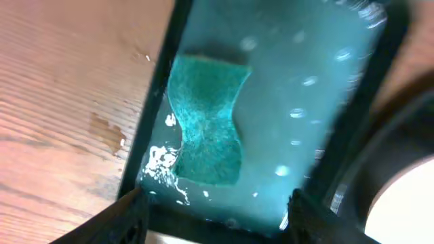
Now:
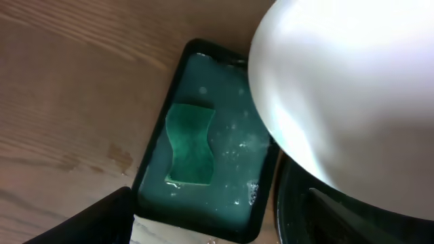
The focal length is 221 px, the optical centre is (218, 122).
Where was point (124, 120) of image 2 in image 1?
[106, 79]
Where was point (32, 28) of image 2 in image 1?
out of view
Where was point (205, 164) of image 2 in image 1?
[229, 156]
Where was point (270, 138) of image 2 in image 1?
[339, 114]
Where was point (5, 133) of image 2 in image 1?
out of view
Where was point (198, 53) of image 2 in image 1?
out of view
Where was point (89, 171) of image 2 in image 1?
[69, 151]
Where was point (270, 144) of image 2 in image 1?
[336, 123]
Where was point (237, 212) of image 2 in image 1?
[269, 212]
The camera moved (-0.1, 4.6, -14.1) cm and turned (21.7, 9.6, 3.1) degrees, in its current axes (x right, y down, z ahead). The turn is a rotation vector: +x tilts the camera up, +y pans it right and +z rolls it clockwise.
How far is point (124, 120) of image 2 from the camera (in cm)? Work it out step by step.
Same point in image 1: (106, 79)
Lens distortion: small
Corrected for the turn = (106, 79) rotated by (-21.7, -9.6, -3.1) degrees = (54, 172)
Parallax in x = 54 - 124 = -70 px
Pixels from centre = 54 - 218 = -164 px
Depth = (focal length * move right - pixels from centre * move ahead) / parallax = (221 * (-0.1) - (-164) * (-14.1)) / (-70) = (-22.1 - 2312.4) / (-70) = -2334.5 / (-70) = 33.4 cm
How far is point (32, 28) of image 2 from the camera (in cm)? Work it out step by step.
Same point in image 1: out of view, so can't triangulate
Depth ~ 32.7 cm
